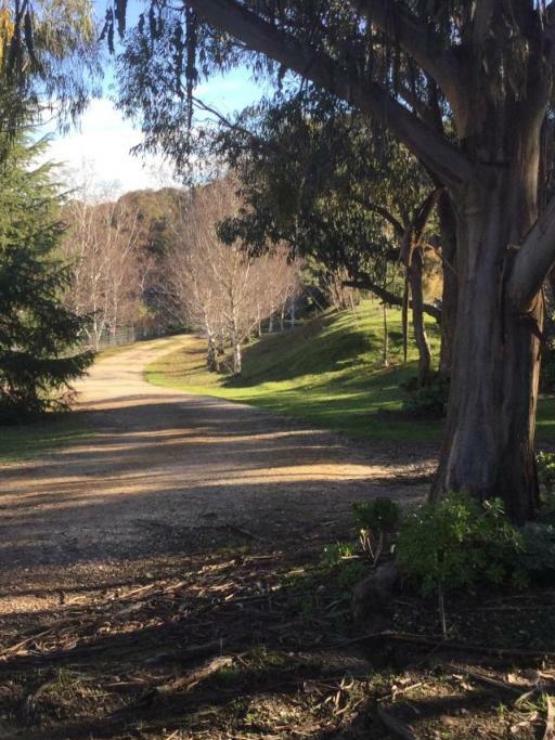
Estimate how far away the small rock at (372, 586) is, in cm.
548.4
